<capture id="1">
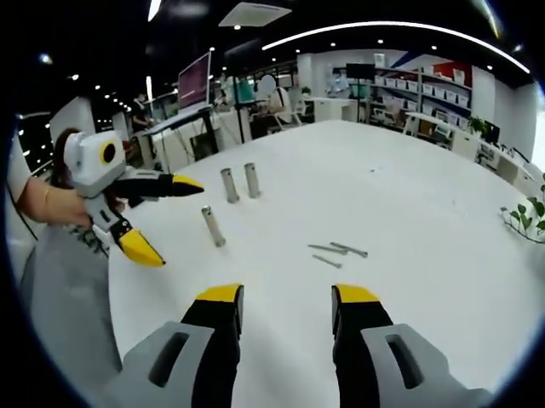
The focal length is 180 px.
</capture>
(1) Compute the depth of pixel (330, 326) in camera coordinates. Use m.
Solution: 0.142 m
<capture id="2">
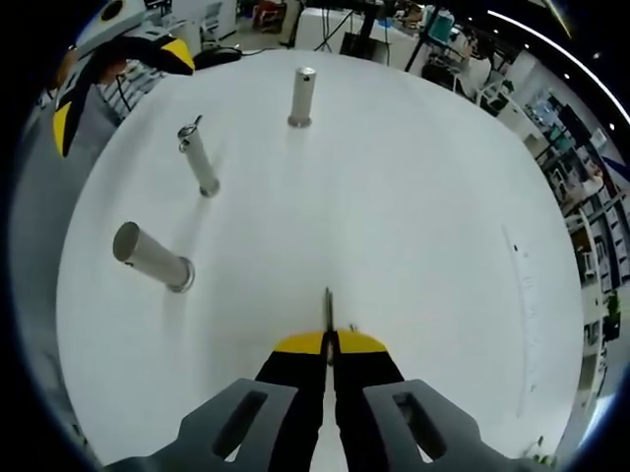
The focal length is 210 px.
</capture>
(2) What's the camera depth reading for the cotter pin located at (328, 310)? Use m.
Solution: 0.131 m
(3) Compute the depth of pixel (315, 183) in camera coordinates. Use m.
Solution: 0.170 m
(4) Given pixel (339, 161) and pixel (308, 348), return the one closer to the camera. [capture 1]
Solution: pixel (308, 348)
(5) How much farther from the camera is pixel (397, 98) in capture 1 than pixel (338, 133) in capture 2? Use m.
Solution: 3.231 m
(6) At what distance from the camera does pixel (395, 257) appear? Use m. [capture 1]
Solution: 0.195 m
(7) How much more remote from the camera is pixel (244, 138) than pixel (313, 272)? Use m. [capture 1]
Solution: 1.939 m
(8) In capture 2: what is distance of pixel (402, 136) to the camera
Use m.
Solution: 0.227 m
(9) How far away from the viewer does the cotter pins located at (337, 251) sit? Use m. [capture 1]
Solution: 0.219 m
